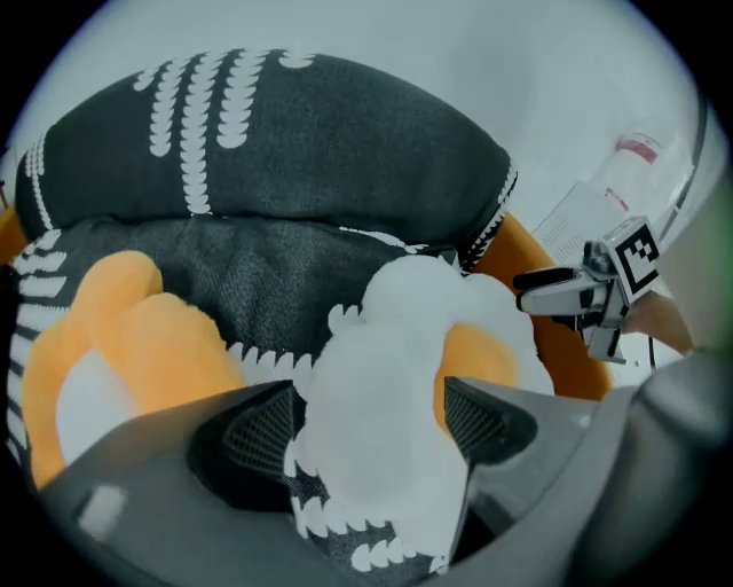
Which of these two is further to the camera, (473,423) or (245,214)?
(245,214)

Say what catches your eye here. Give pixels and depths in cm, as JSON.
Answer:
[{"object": "white petal", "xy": [379, 390], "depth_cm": 11.4}]

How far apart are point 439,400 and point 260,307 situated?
0.610ft

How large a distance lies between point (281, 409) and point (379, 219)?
0.986ft

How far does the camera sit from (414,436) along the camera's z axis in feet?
0.340

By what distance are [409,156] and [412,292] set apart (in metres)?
0.229

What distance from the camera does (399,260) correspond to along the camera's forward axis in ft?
0.658

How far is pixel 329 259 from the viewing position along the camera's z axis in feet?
0.717

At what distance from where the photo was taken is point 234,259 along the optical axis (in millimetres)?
172

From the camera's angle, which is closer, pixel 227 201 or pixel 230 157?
pixel 230 157

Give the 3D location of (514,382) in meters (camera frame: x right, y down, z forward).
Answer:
(0.173, 0.103, 0.154)

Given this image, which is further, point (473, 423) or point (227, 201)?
point (227, 201)

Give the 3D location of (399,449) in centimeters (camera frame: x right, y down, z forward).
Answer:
(2.1, 10.7, 9.5)

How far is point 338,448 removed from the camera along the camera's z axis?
8.9 centimetres

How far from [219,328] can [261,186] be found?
8.33 inches

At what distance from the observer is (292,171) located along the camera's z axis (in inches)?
8.16

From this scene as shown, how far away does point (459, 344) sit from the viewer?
0.163 meters

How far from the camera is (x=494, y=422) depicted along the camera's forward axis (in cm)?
4.5
